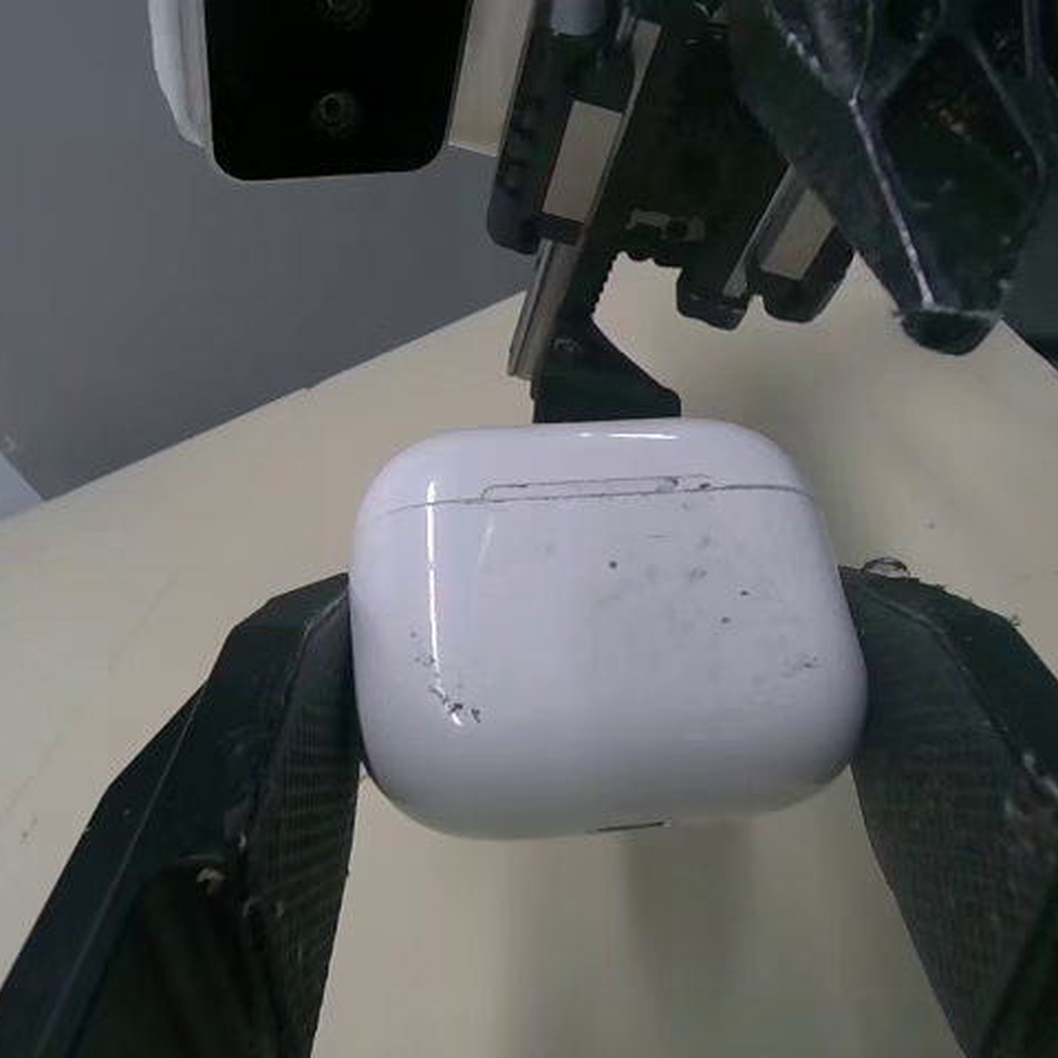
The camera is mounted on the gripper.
### How wide is the case from the gripper's point of view?
A) 48 millimetres
B) 23 millimetres
A

### What's the depth of the case in this frame?
A) 51 millimetres
B) 33 millimetres
C) 127 millimetres
D) 81 millimetres
D

